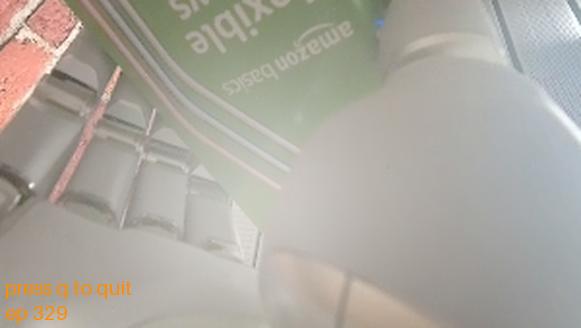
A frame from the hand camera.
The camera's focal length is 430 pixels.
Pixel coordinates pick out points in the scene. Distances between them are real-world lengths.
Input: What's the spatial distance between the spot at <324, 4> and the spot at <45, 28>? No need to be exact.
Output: 599 mm
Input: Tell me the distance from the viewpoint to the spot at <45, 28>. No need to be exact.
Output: 551 mm
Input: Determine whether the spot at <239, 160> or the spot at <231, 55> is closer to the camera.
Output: the spot at <231, 55>
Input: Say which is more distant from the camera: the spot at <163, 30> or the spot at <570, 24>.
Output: the spot at <570, 24>
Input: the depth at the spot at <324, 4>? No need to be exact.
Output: 92 mm
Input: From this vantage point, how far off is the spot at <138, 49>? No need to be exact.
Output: 102 mm
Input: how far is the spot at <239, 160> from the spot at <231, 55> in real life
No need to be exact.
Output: 31 mm
